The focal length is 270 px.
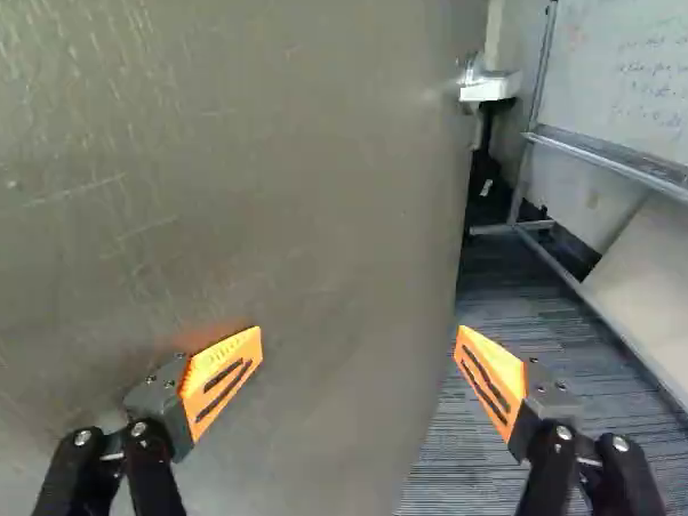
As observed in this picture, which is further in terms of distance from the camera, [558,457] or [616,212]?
[616,212]

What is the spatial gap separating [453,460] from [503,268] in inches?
43.96

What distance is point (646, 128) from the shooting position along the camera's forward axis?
2.814ft

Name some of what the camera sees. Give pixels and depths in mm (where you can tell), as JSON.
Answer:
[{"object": "whiteboard", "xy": [630, 73], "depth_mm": 900}, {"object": "pale panel", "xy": [662, 285]}, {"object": "door", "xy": [258, 216]}, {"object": "silver fitting", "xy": [489, 85]}]

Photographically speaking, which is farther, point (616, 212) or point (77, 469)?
point (616, 212)

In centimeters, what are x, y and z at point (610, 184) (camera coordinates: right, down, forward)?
(132.0, -36.5, 132.5)

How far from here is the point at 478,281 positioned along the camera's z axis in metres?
1.504

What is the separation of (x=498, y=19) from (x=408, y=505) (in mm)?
3337

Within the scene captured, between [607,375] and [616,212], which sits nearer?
[607,375]

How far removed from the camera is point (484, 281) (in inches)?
58.96

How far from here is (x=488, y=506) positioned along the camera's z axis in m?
0.699

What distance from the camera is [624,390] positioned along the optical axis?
0.904 metres

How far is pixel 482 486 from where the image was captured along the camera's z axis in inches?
29.10

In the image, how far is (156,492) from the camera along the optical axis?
80mm

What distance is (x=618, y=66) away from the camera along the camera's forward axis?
0.943 m

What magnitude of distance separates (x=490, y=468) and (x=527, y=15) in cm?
279.6

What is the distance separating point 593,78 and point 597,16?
0.214 metres

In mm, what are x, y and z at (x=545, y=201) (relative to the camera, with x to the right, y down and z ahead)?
(1407, -393, 1893)
